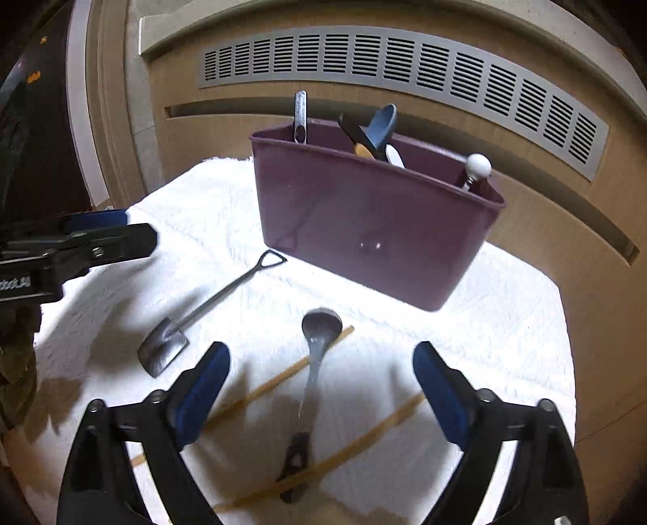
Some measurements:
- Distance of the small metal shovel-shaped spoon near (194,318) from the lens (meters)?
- 0.169 m
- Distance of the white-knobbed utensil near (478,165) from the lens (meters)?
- 0.146 m
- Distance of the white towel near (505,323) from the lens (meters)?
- 0.180 m
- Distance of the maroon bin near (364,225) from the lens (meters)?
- 0.166 m
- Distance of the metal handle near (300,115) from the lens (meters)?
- 0.201 m
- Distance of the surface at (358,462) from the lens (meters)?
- 0.110 m
